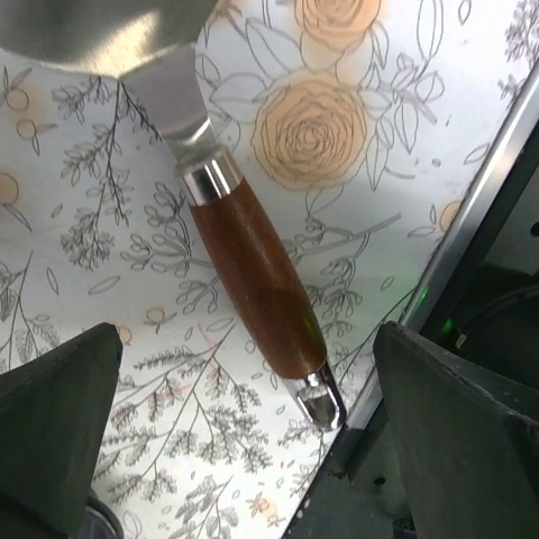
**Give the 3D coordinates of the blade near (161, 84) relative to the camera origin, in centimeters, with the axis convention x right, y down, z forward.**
[-2.8, -5.9, 15.1]

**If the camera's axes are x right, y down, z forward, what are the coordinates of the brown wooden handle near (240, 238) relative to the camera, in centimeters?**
[-0.3, -1.2, 15.6]

